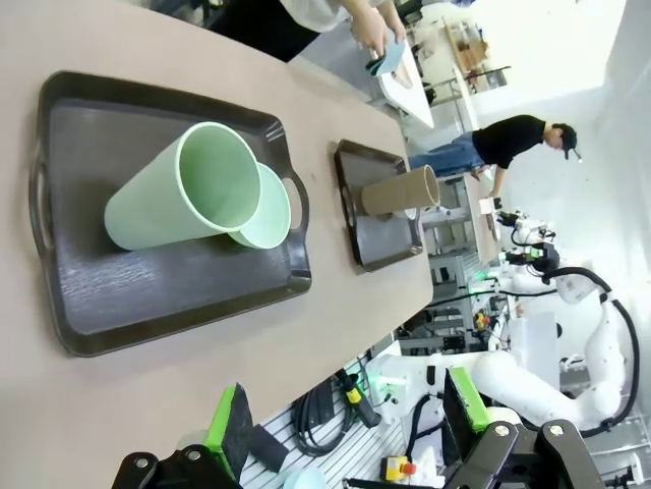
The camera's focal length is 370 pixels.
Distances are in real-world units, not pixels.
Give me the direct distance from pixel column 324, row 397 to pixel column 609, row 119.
~443.1 centimetres
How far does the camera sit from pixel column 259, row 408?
~47.8 centimetres
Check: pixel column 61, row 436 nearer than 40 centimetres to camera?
yes
